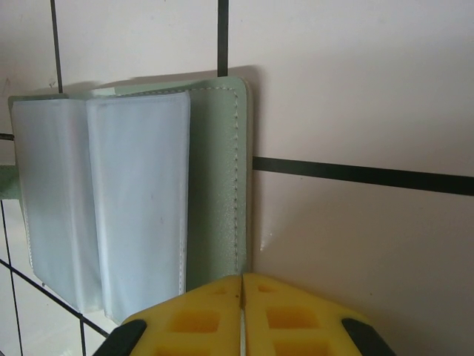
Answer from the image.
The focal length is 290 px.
* **Wrist image vertical direction from the gripper axis for the grey-green bifold card holder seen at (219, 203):** Up.
* **forward distance from the fingertips along the gripper's pointing direction to the grey-green bifold card holder:** 10 millimeters.
* **the grey-green bifold card holder lateral offset relative to the gripper:** Left 7 millimeters.
